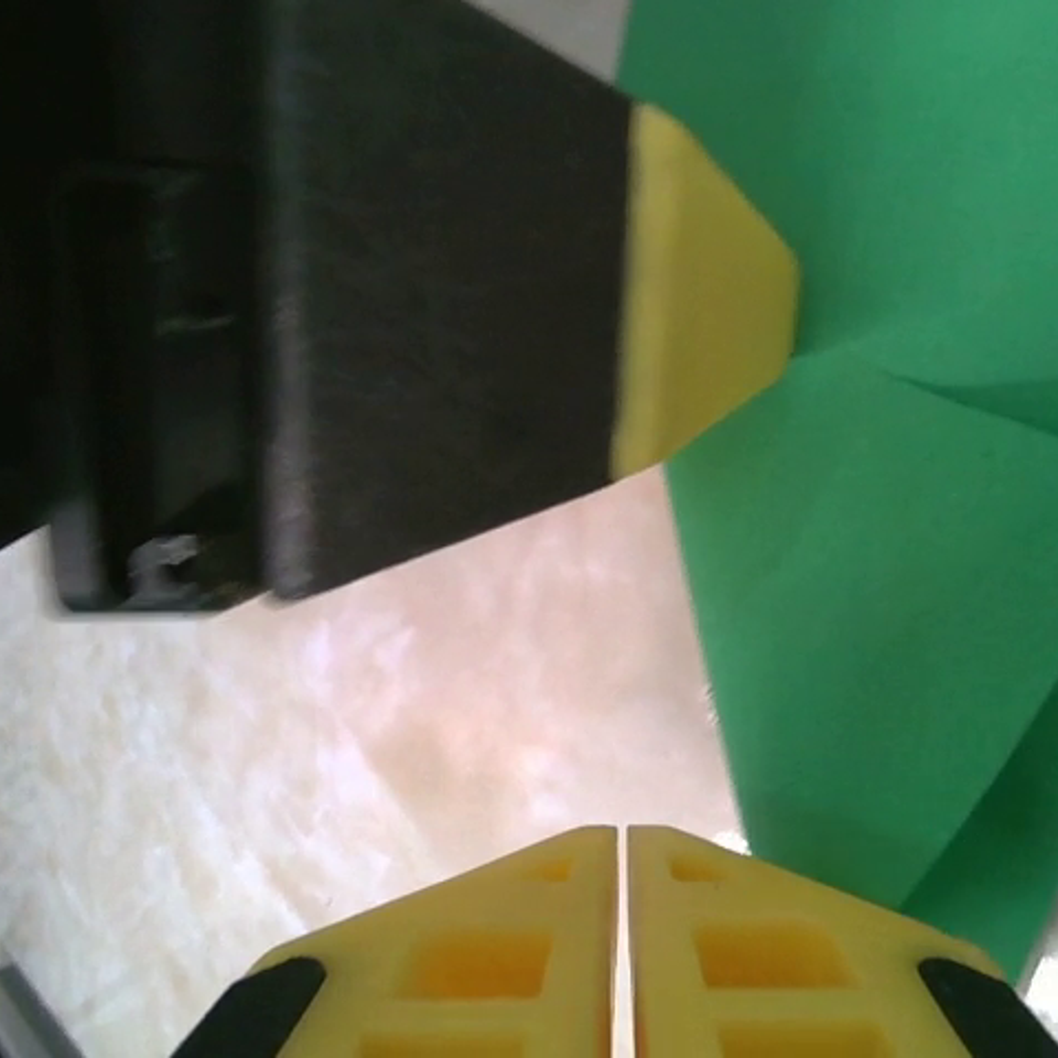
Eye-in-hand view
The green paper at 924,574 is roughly 5.9 cm across.
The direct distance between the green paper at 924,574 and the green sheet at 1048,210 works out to 4.4 cm.
